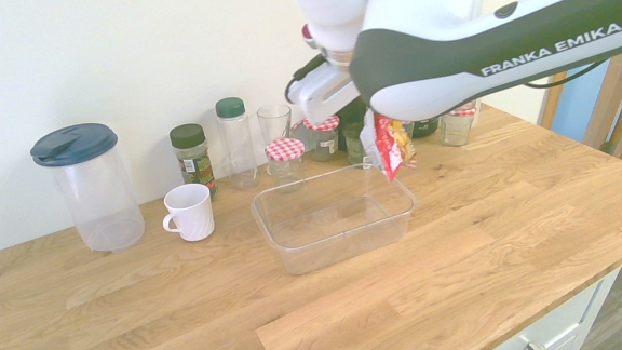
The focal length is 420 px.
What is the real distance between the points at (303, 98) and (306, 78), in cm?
3.0
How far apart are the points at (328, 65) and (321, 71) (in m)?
0.01
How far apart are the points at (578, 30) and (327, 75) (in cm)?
29.4
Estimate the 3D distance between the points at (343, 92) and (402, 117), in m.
0.19
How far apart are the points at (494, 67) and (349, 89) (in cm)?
26.4
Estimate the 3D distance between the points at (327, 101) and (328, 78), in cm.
3.9
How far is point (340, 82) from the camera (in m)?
0.53
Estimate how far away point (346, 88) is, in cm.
54.0
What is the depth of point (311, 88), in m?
0.51
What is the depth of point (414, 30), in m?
0.33
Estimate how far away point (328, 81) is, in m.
0.51
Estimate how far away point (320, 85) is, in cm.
51.0
